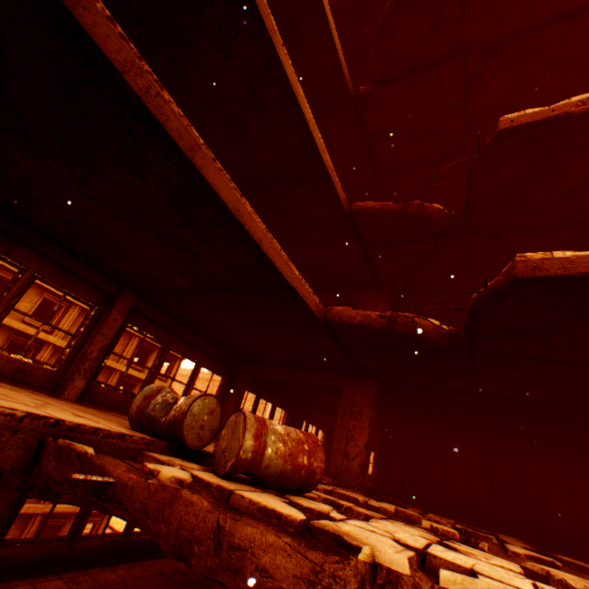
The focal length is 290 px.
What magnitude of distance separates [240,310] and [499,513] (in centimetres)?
1053

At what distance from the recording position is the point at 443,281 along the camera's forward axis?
28.5 feet

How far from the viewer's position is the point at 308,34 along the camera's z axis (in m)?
6.90

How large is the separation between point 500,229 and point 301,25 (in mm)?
6518

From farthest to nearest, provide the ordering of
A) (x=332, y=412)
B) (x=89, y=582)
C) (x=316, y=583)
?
(x=332, y=412) → (x=89, y=582) → (x=316, y=583)

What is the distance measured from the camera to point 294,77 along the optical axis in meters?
5.22

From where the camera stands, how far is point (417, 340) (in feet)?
18.2

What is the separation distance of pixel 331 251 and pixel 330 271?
101 centimetres

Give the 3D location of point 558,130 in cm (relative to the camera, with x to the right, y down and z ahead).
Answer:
(422, -263, 471)

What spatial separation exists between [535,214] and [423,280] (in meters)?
3.22

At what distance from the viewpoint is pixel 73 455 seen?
197cm

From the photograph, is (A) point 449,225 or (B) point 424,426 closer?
(A) point 449,225

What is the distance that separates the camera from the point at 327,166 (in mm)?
6395

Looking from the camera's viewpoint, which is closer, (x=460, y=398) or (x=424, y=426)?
(x=460, y=398)

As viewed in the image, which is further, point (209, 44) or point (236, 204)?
point (209, 44)

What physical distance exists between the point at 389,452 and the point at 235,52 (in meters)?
13.1

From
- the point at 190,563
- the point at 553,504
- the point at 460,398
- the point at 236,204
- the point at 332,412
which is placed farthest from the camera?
the point at 332,412

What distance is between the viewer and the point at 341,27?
28.9 ft

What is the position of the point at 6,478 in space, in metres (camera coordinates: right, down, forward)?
(-5.17, 3.30, 5.29)

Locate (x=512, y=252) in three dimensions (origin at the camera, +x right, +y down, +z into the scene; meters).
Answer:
(5.23, -1.01, 7.08)

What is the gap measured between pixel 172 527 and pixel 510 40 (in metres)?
9.58

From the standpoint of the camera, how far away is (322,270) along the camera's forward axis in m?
9.73

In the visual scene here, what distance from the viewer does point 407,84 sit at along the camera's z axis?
23.7 feet
